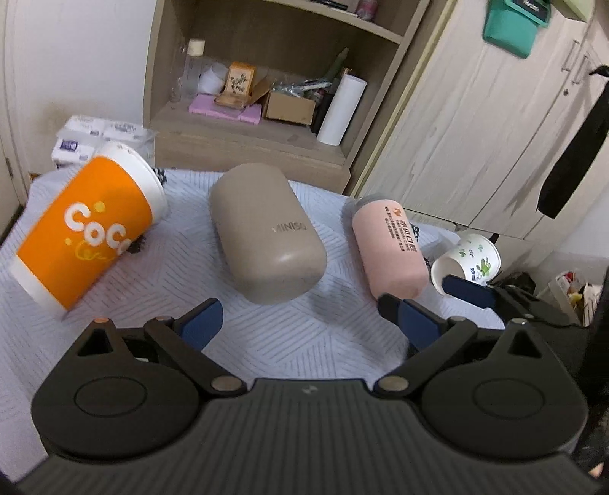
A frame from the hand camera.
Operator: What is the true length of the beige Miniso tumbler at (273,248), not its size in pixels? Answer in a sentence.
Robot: The longest visible dimension of the beige Miniso tumbler at (273,248) is 12 centimeters.
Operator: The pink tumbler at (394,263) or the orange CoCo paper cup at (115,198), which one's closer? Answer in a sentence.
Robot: The nearer to the camera, of the orange CoCo paper cup at (115,198) and the pink tumbler at (394,263), is the orange CoCo paper cup.
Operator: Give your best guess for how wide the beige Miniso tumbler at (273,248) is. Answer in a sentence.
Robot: From the image, the width of the beige Miniso tumbler at (273,248) is estimated at 7 centimeters.
